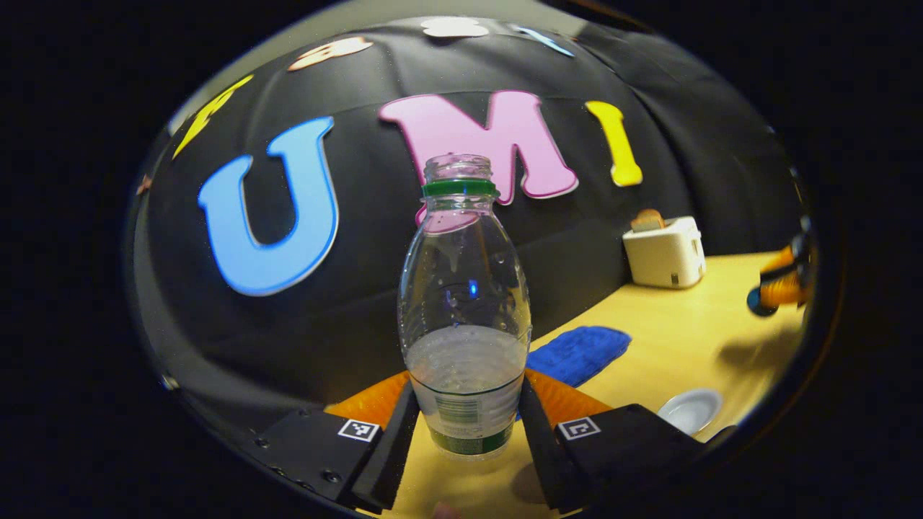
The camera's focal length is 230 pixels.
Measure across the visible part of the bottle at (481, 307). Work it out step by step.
Actual size ≈ 5.5 cm
Endpoints: (398, 307), (528, 307)
Apparent size = 528 - 398 = 130 px
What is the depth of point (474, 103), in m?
0.346
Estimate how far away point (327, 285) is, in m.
0.314
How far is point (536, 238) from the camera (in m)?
0.400
